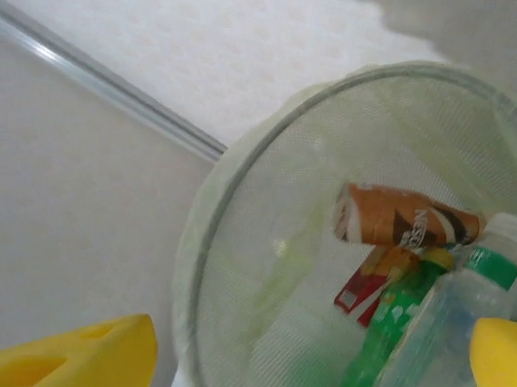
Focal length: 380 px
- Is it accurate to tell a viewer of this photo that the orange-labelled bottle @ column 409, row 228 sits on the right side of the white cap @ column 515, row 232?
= no
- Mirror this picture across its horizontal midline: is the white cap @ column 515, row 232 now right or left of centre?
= right
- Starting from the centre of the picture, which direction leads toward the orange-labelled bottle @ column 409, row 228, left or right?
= right
